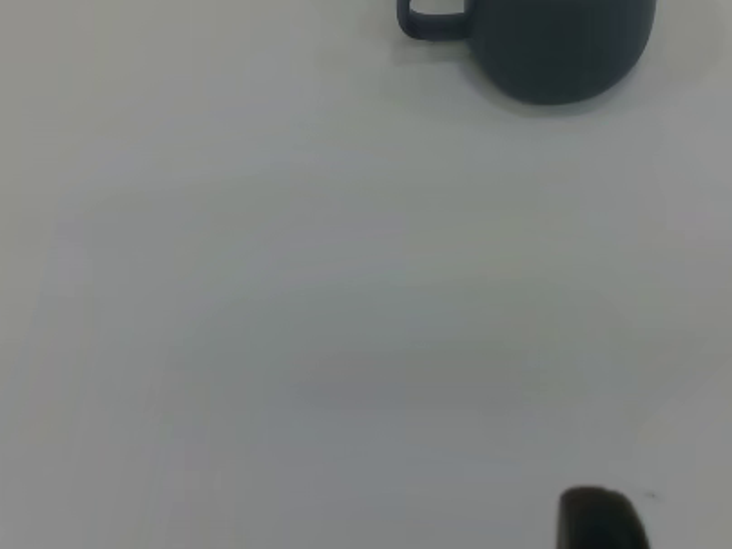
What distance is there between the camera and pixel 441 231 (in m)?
0.54

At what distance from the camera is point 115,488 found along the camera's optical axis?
1.607 ft

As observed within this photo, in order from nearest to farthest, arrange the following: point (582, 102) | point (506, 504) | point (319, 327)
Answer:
point (506, 504)
point (319, 327)
point (582, 102)

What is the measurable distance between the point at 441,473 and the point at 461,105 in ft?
0.65

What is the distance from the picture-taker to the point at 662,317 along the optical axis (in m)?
0.50

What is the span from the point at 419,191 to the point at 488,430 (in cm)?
13.0

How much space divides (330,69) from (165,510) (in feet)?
0.81

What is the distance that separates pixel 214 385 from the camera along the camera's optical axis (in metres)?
0.51

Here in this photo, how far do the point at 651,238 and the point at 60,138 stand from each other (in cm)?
30.3

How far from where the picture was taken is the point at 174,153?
0.57m

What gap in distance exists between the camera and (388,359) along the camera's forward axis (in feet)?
1.66

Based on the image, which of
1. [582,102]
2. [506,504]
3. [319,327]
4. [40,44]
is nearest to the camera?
[506,504]

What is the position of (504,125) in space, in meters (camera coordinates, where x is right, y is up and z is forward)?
(0.070, 0.075, 0.562)

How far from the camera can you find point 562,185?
542 mm

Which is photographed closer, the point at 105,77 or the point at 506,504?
the point at 506,504

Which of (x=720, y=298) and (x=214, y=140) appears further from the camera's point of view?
(x=214, y=140)

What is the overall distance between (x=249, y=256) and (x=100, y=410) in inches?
3.93

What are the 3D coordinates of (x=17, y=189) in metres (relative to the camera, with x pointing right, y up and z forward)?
(-0.175, 0.043, 0.572)

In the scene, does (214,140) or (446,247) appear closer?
(446,247)

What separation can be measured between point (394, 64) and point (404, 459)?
0.22 meters

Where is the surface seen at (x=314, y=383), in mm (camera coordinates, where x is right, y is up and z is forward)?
(-23, -50, 504)

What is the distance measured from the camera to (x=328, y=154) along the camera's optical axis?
56.4 cm

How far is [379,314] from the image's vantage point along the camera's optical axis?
0.52 m
